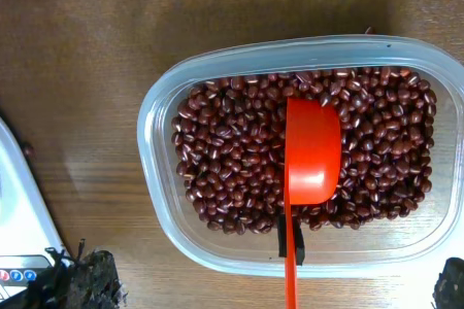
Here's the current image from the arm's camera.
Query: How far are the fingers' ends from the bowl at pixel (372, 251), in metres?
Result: 0.101 metres
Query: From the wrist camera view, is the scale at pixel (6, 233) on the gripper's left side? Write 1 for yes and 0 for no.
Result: 1
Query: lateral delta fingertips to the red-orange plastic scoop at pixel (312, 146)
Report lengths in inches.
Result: 0.6 inches to the right
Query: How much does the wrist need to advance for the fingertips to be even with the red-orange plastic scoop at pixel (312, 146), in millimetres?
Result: 79 millimetres
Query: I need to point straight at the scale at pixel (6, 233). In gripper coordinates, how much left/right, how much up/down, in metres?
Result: 0.223 metres to the left, 0.101 metres down
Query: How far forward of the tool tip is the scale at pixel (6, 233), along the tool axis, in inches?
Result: 5.6 inches
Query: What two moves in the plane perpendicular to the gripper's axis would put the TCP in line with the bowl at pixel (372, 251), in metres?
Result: 0.049 metres to the right, 0.054 metres down
